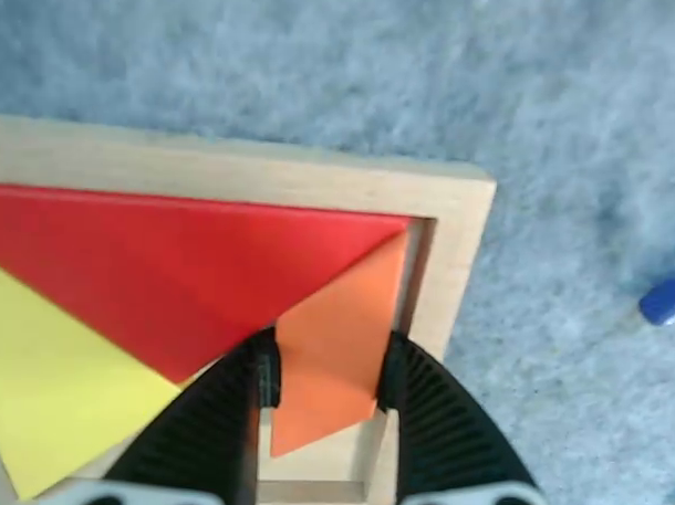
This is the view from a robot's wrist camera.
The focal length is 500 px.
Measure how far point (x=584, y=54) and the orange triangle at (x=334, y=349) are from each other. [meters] around 0.076 m
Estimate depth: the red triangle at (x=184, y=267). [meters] around 0.100 m
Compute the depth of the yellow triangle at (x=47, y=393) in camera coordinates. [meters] around 0.121 m
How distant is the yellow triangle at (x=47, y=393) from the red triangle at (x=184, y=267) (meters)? around 0.053 m
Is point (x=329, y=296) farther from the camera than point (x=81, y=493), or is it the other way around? point (x=329, y=296)
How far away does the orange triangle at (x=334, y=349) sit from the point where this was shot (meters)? around 0.113 m
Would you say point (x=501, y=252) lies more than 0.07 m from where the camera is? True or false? true
